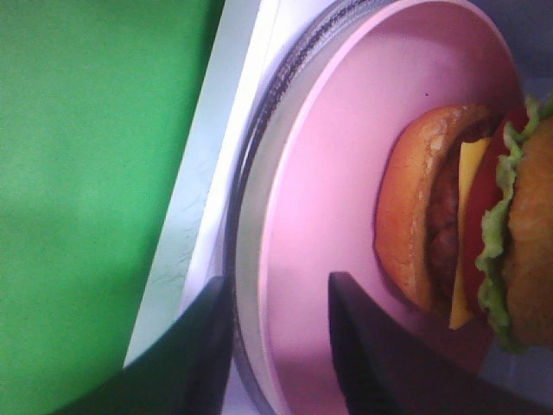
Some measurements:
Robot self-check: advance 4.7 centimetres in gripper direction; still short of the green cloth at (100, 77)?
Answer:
yes
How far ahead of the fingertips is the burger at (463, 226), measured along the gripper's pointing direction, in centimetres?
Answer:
5.3 centimetres
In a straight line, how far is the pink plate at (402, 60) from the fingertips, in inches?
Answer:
5.0 inches
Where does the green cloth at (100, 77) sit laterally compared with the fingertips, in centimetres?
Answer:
left 6.6 centimetres
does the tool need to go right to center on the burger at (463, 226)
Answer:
yes
